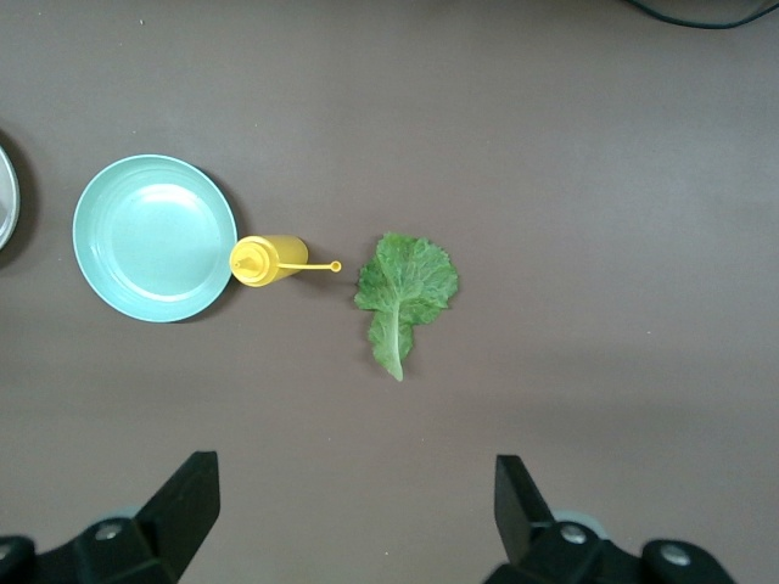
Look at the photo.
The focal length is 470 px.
Query: The leaf is on the left or the right of the end effector?
Result: right
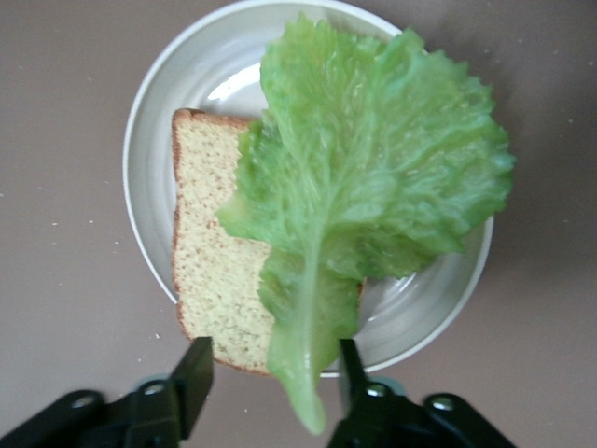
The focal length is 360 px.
Query: The green lettuce leaf is on the left or the right of the end effector?
Result: right
